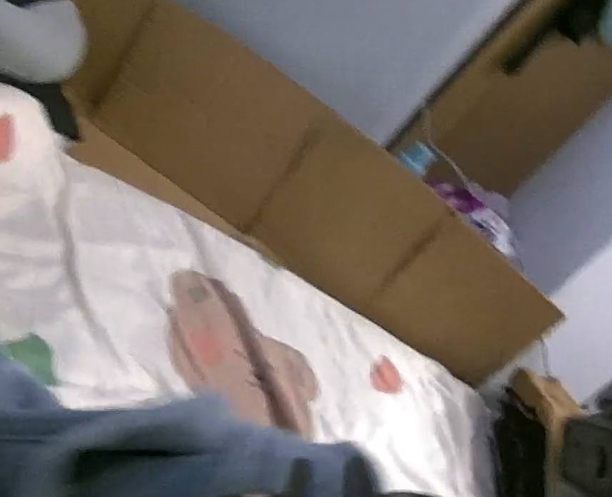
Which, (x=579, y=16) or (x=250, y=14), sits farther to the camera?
(x=579, y=16)

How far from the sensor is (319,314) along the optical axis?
2.304 feet

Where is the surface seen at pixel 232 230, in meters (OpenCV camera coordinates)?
(-0.106, -0.027, 0.770)

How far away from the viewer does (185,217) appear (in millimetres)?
671

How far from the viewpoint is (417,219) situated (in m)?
0.718

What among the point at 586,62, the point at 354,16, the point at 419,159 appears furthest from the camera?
the point at 586,62

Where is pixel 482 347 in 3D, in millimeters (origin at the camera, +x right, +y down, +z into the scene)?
(269, 146, 766)

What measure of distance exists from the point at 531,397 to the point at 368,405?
0.859 feet

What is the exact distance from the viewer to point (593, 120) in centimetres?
99.4

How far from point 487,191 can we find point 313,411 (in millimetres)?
695

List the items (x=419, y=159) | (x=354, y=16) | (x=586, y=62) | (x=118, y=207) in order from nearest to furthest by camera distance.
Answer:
(x=118, y=207) → (x=354, y=16) → (x=419, y=159) → (x=586, y=62)

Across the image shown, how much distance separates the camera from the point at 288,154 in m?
0.726

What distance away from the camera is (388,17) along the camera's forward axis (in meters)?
0.685

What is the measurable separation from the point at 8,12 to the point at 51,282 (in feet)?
1.044

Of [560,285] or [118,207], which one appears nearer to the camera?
[118,207]

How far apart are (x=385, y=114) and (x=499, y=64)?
0.366 m

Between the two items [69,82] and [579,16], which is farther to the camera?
[579,16]

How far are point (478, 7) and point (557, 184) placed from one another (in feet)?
1.442

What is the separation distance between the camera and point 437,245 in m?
0.721

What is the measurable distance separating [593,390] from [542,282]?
0.745ft

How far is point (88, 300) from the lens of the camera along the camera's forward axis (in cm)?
46.4

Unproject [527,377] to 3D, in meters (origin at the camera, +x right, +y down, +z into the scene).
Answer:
(0.330, 0.183, 0.724)

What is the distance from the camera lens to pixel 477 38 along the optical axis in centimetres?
69.0
